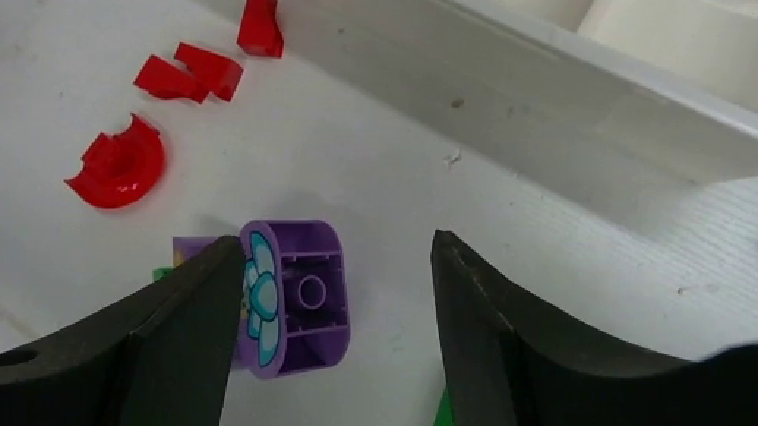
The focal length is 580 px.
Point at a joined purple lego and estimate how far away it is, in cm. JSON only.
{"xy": [293, 328], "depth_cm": 22.1}
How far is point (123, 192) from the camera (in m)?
0.291
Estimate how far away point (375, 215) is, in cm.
27.1
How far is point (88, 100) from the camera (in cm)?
31.7
